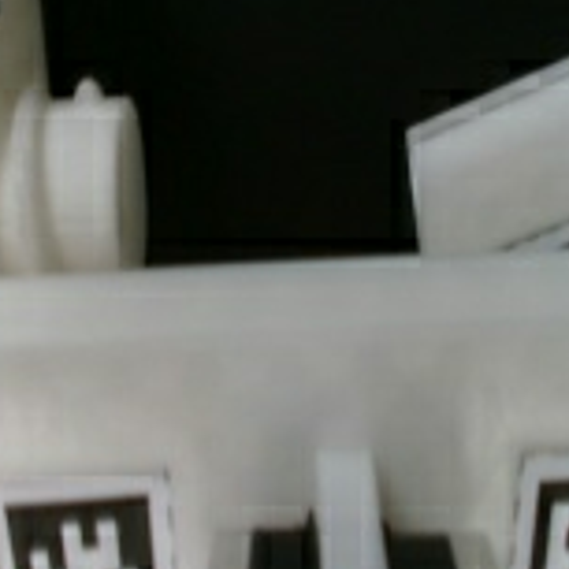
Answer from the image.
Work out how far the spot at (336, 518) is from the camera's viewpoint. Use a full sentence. The distance from the camera to the spot at (336, 518) is 2.6 inches.
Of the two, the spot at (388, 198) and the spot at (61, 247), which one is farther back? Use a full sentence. From the camera's viewpoint, the farther of the spot at (388, 198) and the spot at (61, 247) is the spot at (388, 198).
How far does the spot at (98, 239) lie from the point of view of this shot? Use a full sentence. Measured from the camera, the spot at (98, 239) is 3.8 inches away.
